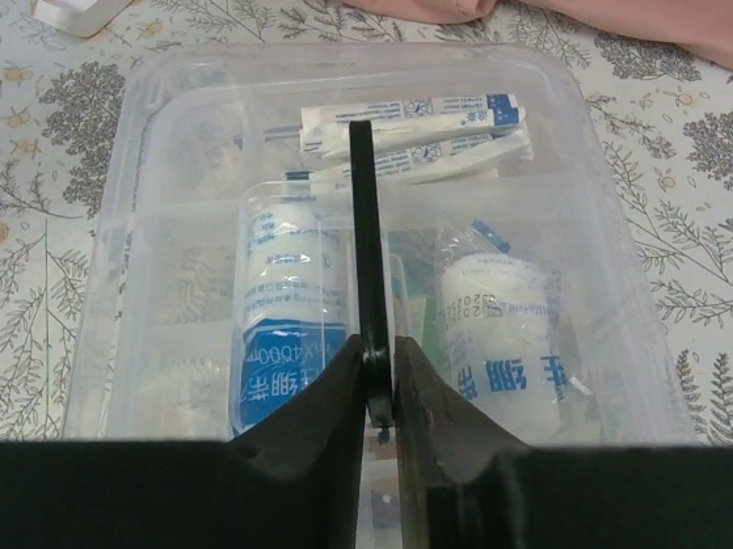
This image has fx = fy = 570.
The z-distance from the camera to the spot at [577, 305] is 16.8 cm.
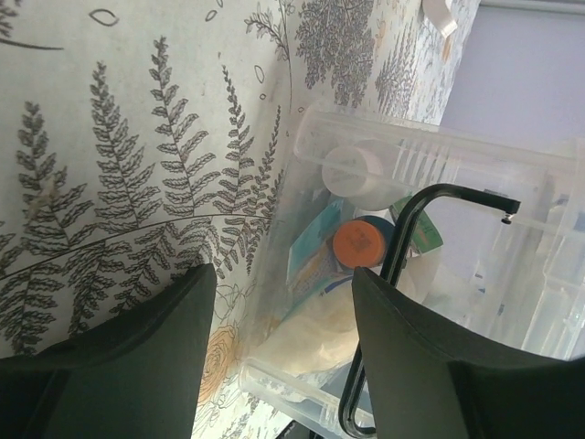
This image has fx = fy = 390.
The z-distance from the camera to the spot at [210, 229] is 14.6 cm.
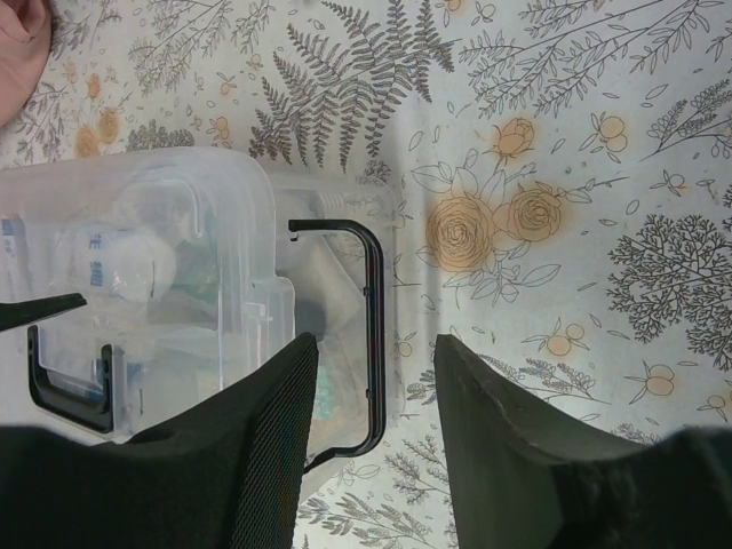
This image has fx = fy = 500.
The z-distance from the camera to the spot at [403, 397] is 30.2 cm.
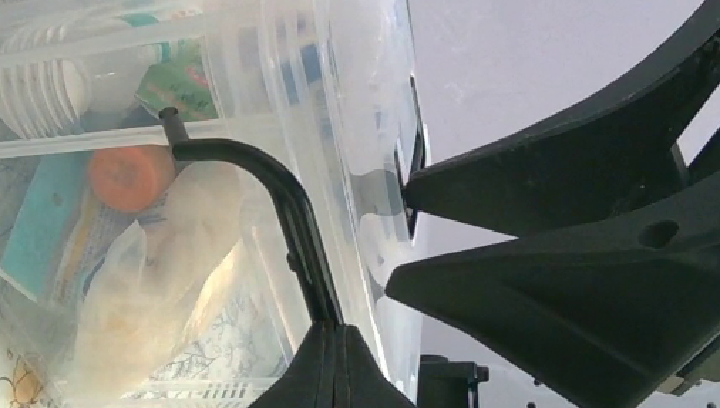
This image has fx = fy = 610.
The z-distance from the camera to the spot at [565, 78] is 66.0 cm.
